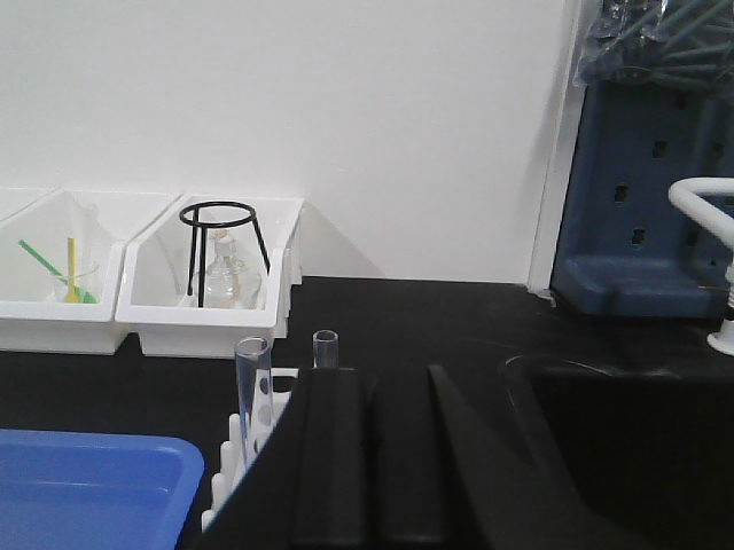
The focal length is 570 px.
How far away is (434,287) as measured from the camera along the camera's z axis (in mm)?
772

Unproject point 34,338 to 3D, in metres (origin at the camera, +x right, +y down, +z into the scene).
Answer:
(-0.337, 0.082, 0.585)

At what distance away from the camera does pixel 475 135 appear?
71.6 centimetres

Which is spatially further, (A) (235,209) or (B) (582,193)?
(B) (582,193)

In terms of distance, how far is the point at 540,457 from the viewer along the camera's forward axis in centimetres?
47.8

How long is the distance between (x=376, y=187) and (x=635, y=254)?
348 millimetres

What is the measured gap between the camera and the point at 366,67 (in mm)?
684

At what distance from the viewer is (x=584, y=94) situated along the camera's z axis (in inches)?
26.76

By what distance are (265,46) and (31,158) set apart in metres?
0.336

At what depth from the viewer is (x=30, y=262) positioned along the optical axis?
0.653 m

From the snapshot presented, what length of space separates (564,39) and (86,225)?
0.639m

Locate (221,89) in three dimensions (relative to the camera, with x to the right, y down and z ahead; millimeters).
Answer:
(-175, -206, 695)

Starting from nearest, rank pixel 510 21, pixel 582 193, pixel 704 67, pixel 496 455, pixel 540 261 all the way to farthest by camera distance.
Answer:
1. pixel 496 455
2. pixel 704 67
3. pixel 510 21
4. pixel 582 193
5. pixel 540 261

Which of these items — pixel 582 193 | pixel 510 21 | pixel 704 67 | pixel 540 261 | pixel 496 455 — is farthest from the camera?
pixel 540 261

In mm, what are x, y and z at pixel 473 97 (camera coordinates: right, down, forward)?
(132, -198, 698)

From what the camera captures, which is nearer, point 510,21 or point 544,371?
point 544,371

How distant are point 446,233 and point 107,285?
42.2cm

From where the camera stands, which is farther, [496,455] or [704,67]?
[704,67]

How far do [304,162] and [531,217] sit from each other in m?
0.309

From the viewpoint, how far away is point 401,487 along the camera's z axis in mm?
80

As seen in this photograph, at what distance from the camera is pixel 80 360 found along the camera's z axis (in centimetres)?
58.4

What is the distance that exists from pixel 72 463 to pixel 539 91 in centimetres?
62.0

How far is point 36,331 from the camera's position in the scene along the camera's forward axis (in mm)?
579
